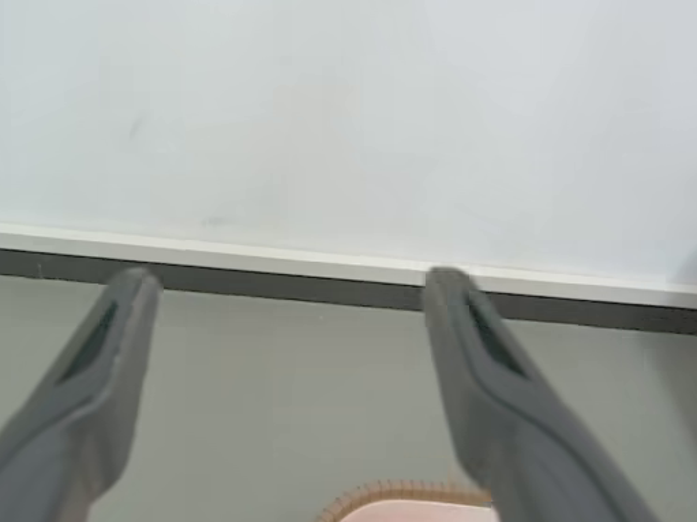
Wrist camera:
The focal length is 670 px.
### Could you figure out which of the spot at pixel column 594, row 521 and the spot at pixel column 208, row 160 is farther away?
The spot at pixel column 208, row 160

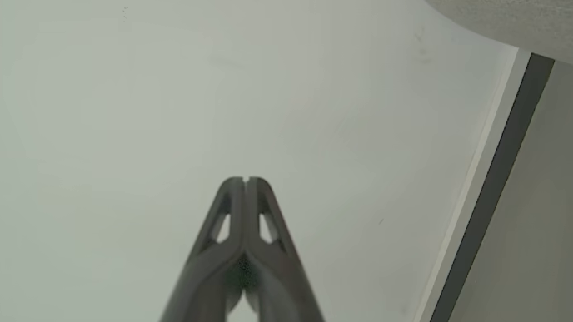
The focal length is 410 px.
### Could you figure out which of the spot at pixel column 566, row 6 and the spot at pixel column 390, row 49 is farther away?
The spot at pixel column 390, row 49

